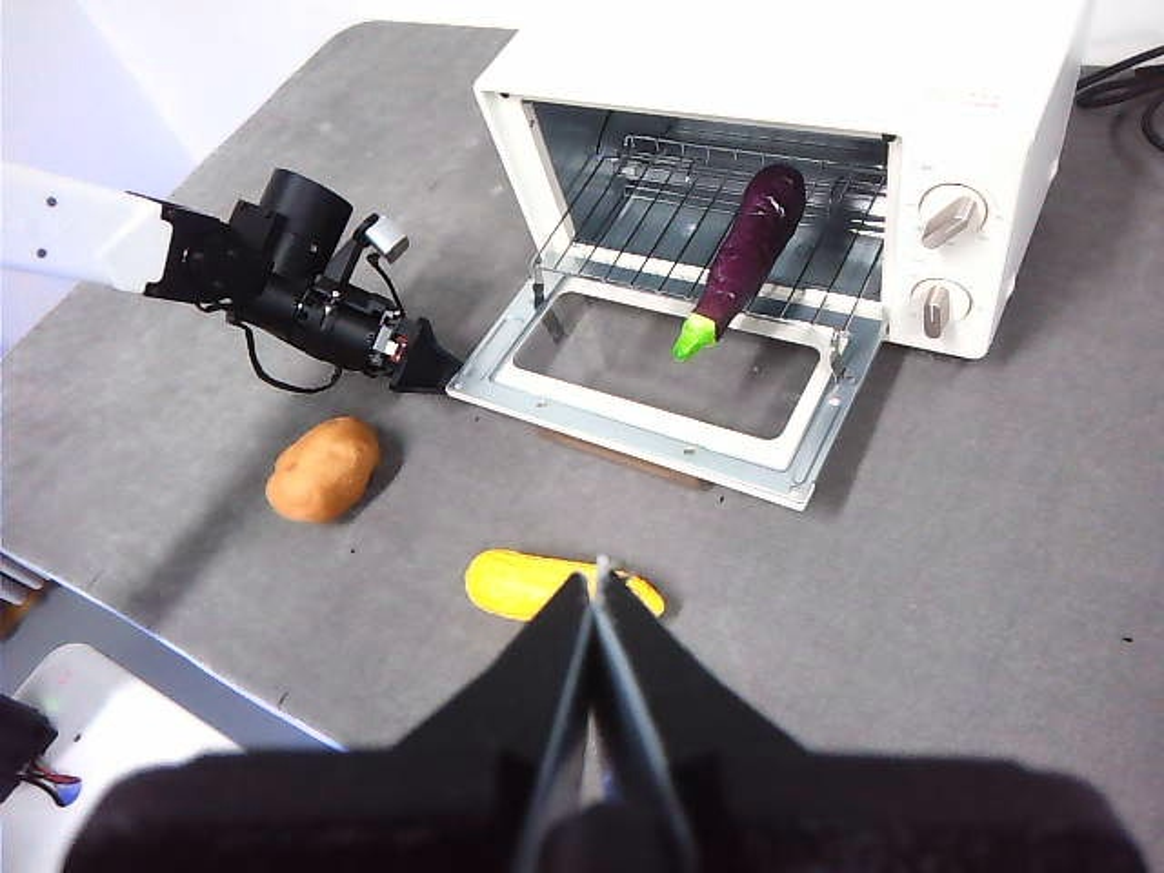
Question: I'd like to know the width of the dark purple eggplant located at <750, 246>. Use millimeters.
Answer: About 39 millimeters

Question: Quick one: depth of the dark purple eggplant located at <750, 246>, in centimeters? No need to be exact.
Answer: About 55 centimeters

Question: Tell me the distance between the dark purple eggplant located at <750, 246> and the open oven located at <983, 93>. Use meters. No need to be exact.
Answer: About 0.16 meters

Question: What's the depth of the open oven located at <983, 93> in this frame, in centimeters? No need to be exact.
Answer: About 44 centimeters

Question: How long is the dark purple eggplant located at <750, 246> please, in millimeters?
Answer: About 142 millimeters

